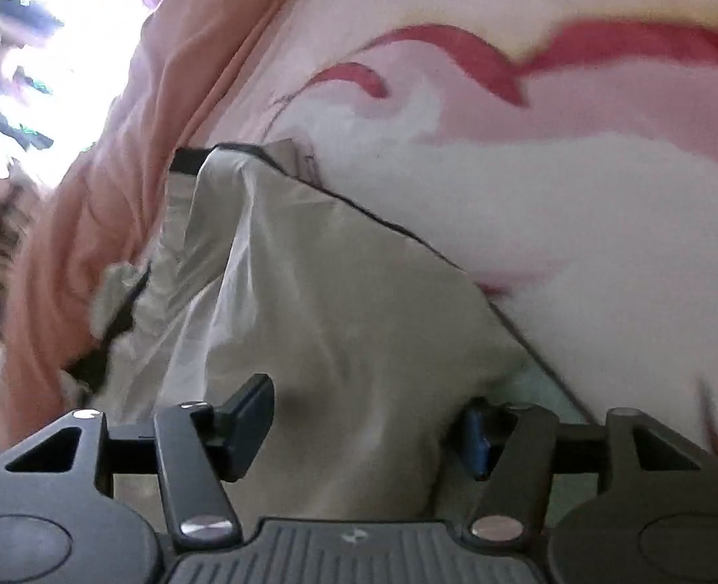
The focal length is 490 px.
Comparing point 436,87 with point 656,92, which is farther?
point 436,87

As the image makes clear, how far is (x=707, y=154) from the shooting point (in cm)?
10.9

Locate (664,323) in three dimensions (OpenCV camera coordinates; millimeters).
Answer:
(77, 8, 107)

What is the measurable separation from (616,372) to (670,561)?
0.243 feet

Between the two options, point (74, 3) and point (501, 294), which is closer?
point (501, 294)

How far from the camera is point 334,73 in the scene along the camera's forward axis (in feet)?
1.018

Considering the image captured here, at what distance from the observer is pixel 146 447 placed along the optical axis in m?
0.085

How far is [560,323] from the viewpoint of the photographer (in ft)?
0.430

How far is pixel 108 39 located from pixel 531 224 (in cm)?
288.3

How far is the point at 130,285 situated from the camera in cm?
39.0

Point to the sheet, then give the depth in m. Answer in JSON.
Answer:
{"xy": [615, 255], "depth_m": 0.124}

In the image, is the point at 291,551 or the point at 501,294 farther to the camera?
the point at 501,294

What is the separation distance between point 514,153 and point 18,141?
307.3cm

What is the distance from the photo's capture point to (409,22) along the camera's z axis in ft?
0.867

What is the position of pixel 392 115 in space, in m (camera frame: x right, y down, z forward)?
(0.017, -0.090, 0.238)

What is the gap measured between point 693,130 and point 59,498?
0.562 ft

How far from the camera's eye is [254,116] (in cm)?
41.3

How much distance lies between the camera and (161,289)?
0.304 meters
